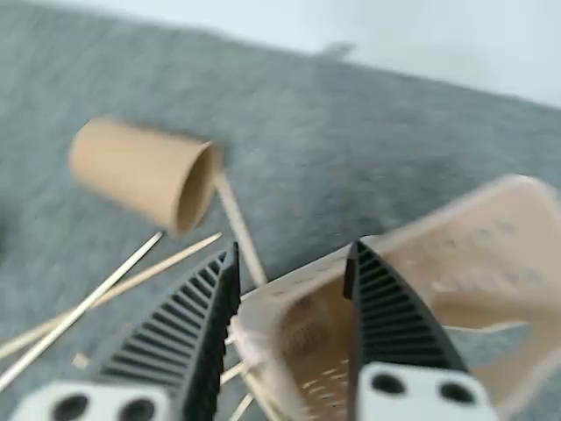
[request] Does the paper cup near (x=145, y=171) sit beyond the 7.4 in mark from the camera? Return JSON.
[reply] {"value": true}
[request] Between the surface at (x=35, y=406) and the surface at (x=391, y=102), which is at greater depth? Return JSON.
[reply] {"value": "surface at (x=391, y=102)"}
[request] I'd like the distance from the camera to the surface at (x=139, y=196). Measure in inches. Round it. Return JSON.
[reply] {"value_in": 11}
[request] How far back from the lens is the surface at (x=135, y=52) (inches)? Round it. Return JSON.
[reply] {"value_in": 14}
